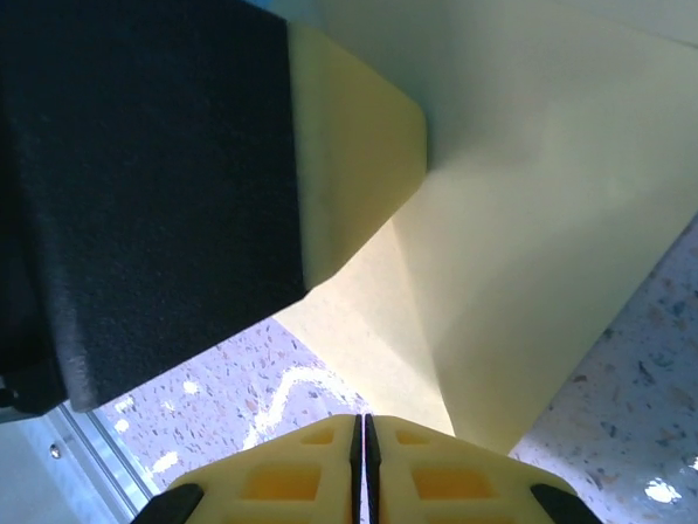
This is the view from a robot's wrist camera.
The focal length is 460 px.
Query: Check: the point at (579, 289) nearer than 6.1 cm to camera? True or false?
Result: False
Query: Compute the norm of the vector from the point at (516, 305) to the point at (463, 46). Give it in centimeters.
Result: 5.0 cm
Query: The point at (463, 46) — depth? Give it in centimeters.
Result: 8.3 cm
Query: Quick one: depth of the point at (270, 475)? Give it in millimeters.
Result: 70 mm
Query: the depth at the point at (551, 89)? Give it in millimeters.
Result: 76 mm
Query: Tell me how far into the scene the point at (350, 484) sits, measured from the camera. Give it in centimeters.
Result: 6.3 cm
